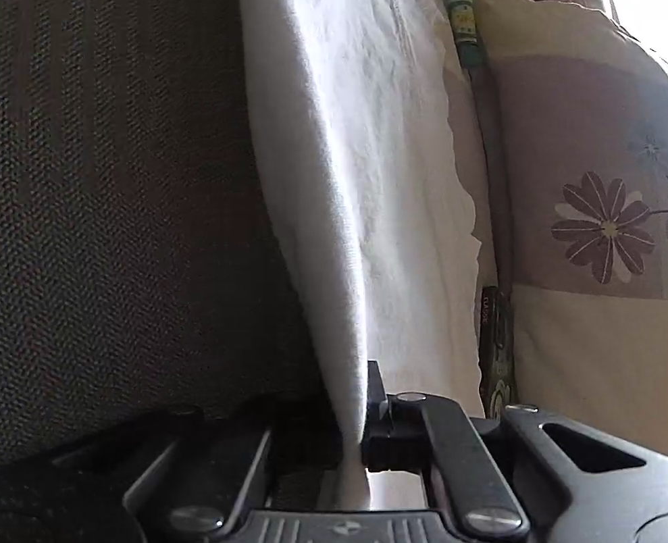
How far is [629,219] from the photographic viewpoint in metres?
0.417

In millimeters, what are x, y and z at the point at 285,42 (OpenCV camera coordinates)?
(-11, -49, 101)

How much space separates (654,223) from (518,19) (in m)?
0.251

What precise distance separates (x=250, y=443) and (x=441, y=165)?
26.8 cm

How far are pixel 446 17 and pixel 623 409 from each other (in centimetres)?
40.9

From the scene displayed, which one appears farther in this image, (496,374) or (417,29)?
(496,374)

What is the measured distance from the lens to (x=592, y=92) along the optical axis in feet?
1.408

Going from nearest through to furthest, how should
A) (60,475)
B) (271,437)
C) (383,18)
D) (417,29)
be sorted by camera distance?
(60,475)
(271,437)
(383,18)
(417,29)

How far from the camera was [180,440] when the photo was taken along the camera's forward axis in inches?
3.15

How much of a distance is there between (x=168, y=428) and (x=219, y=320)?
0.052 metres

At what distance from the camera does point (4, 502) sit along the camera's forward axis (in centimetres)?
5.4

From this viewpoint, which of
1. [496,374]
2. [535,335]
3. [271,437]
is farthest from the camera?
[535,335]

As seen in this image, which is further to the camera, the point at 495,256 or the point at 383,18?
the point at 495,256

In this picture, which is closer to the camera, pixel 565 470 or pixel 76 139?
pixel 565 470

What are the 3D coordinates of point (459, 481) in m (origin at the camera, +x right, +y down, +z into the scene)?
(0.018, 0.031, 0.068)

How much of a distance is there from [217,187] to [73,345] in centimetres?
6.1

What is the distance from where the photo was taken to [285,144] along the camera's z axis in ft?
0.345

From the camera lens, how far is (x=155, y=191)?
0.380 ft

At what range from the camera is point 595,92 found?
1.408 feet

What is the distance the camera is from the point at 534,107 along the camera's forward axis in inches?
17.54

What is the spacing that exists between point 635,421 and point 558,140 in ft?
0.928

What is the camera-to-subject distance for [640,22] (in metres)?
2.006

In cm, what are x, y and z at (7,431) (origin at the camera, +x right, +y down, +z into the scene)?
(-6.1, 3.0, 7.6)
